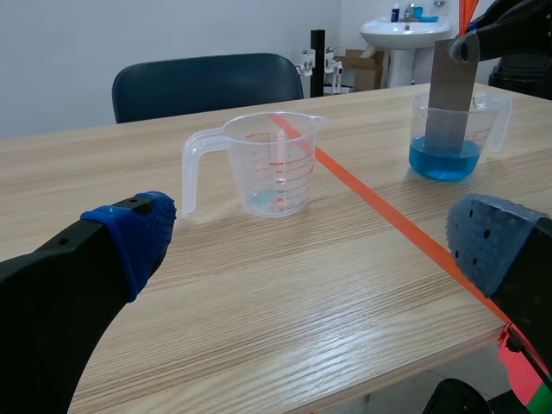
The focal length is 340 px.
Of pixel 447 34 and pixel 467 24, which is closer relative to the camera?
pixel 467 24

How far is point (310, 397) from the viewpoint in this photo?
0.615 feet

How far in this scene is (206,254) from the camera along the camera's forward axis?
29.7 centimetres

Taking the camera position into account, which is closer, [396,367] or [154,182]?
[396,367]

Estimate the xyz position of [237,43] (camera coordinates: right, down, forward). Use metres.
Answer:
(-0.269, -1.103, 2.192)

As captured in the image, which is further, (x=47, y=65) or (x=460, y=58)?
(x=47, y=65)

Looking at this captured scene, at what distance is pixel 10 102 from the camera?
5.585 feet

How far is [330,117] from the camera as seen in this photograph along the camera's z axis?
2.009ft

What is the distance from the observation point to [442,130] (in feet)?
1.201

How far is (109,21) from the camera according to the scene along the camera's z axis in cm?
176.2

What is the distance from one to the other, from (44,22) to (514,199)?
2.084 m

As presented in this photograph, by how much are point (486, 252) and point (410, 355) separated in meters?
0.142

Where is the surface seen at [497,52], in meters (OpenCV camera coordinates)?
(0.203, -0.150, 0.312)

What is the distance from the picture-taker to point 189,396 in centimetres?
19.0

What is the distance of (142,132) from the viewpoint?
22.62 inches

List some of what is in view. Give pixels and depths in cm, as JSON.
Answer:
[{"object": "measuring cup", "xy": [262, 161], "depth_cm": 29.9}]

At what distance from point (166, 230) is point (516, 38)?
35.5cm

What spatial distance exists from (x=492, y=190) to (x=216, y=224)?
307 mm
